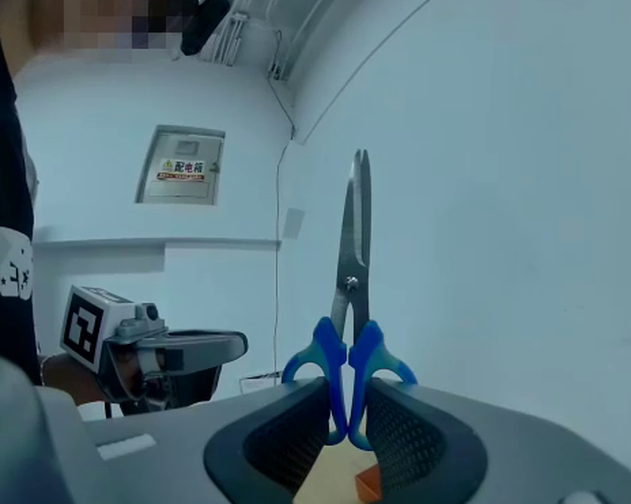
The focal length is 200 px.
Is the spot at (x=265, y=108) or the spot at (x=308, y=201) the nearer one?
The closer one is the spot at (x=308, y=201).
Is the spot at (x=389, y=364) or the spot at (x=201, y=385) the nearer one?
The closer one is the spot at (x=389, y=364).
Is the spot at (x=200, y=343) or the spot at (x=161, y=329) the nearer one?
The closer one is the spot at (x=200, y=343).
Work out how far the spot at (x=308, y=201) is from the spot at (x=188, y=356).
That's roughly 112.6 centimetres.
Distance of the spot at (x=201, y=385) relative to the spot at (x=265, y=108)?
Roughly 192.5 centimetres in a straight line.
If I'm looking through this camera, how far away is the spot at (x=188, y=356)?
17.0 centimetres, roughly.
How far off is the spot at (x=200, y=343) from the spot at (x=161, y=329)?
The distance is about 7.9 centimetres.
